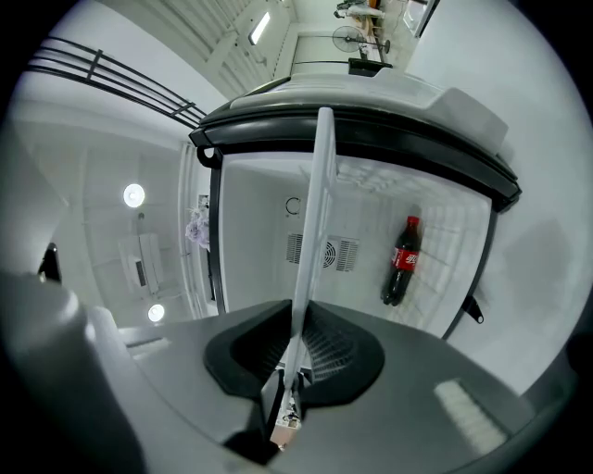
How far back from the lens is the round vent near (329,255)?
36.4 cm, roughly.

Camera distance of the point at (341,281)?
It's roughly 37.1 cm from the lens.

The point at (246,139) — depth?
It's about 13.0 cm away.

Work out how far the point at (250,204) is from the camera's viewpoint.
It's 24.7 cm away.

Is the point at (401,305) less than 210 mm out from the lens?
no

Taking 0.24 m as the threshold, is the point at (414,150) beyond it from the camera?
no

